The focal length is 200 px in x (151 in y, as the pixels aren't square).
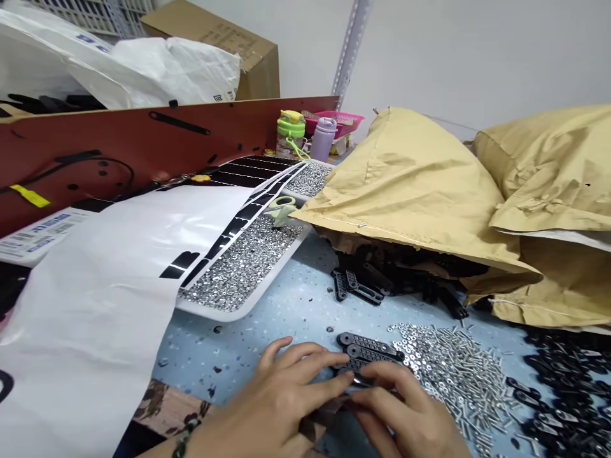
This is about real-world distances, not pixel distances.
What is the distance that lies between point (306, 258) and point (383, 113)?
69.5 cm

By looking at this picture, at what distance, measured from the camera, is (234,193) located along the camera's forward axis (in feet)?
1.40

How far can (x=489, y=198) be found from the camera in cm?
32.8

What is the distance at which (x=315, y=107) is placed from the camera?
2.578 feet

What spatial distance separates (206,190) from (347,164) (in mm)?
298

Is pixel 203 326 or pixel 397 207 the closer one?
pixel 203 326

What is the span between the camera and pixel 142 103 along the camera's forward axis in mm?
683

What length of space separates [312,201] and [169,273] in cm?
27.7

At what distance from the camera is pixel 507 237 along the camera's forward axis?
1.002 ft

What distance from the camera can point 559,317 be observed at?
0.31 meters

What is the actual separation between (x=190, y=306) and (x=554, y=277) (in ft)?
2.00

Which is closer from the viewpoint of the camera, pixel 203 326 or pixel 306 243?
pixel 203 326

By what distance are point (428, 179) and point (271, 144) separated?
1.760 ft

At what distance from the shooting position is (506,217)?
0.911 ft

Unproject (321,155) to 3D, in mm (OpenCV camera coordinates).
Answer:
(63, -352, 725)

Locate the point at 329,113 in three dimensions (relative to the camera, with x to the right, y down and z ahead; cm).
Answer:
(10.9, -64.4, 83.5)

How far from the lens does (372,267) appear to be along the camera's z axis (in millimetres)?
363

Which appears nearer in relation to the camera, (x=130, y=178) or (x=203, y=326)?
(x=203, y=326)

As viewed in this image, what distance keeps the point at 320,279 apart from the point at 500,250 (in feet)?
0.98

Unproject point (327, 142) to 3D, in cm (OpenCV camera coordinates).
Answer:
(8.3, -39.8, 68.8)

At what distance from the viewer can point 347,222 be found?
0.34 meters
